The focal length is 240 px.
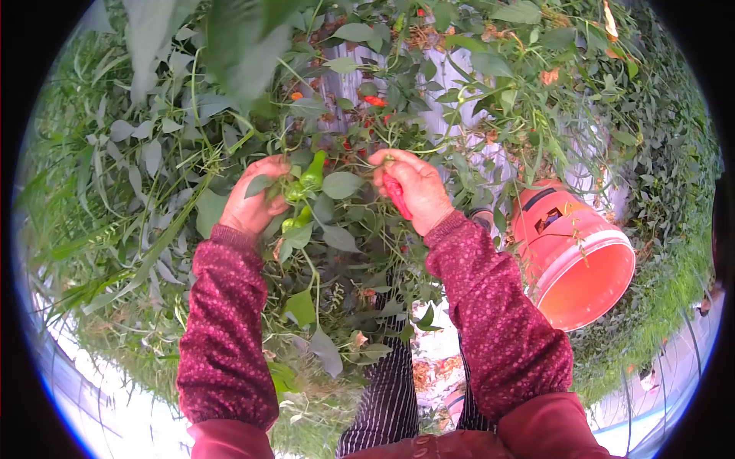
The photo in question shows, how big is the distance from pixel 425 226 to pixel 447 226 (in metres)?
0.030

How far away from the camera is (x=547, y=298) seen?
46.6 cm

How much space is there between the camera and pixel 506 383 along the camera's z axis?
0.575 feet

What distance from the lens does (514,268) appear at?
239 mm

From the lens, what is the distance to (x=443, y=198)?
0.265m

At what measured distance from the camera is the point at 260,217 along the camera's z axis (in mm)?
289

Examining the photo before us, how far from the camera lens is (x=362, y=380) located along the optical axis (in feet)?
1.293

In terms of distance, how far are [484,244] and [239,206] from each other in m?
0.299

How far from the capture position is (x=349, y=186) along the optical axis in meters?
0.233

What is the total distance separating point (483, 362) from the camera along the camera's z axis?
20.6 centimetres

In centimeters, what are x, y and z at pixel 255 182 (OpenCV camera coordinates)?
(-13.2, -5.6, 24.4)

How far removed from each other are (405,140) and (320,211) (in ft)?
0.868

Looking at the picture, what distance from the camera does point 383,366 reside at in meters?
0.422

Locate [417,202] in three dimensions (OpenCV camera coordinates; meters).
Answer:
(0.053, -0.034, 0.265)

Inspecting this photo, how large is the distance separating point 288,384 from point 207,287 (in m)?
0.312

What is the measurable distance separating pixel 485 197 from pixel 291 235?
0.471 metres

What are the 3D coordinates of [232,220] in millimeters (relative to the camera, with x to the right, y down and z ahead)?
(-173, -14, 261)
